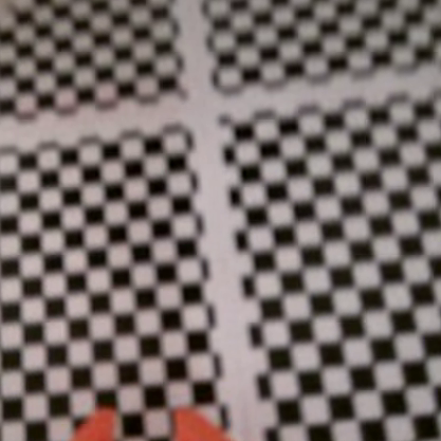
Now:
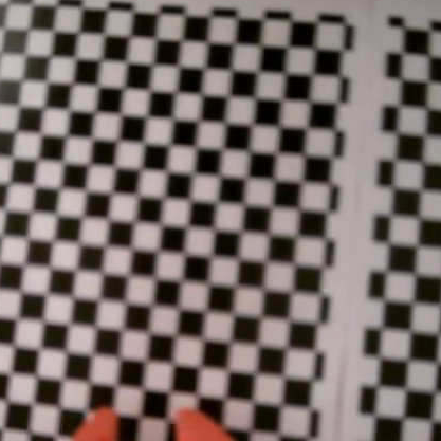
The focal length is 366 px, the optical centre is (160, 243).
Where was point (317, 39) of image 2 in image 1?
[165, 147]
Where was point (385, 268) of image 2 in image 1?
[255, 319]
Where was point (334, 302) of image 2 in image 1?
[220, 357]
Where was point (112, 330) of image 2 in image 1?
[36, 421]
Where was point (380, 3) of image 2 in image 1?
[208, 109]
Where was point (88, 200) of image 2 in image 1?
[1, 309]
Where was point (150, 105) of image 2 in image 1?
[43, 221]
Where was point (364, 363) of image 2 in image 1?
[255, 406]
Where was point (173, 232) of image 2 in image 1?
[77, 322]
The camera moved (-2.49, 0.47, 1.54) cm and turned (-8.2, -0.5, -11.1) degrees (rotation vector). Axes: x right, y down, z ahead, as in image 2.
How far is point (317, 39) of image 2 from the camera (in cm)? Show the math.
Match in image 1: (165, 147)
Lens distortion: small
Corrected for the turn = (165, 147) rotated by (8.2, 0.5, 11.1) degrees = (193, 92)
Shift in x = 193 − 317 = -124 px
Pixels from centre = 193 − 160 = 33 px
Depth = (focal length × move right − pixels from centre × move ahead) / shift = (366 × (-2.49) − 33 × 1.54) / (-124) = (-911.34 − 50.82) / (-124) = -962.16 / (-124) = 7.8 cm
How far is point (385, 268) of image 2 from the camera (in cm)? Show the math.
Match in image 1: (255, 319)
Lens distortion: small
Corrected for the turn = (255, 319) rotated by (8.2, 0.5, 11.1) degrees = (245, 283)
Shift in x = 245 − 385 = -140 px
Pixels from centre = 245 − 160 = 85 px
Depth = (focal length × move right − pixels from centre × move ahead) / shift = (366 × (-2.49) − 85 × 1.54) / (-140) = (-911.34 − 130.9) / (-140) = -1042.24 / (-140) = 7.4 cm
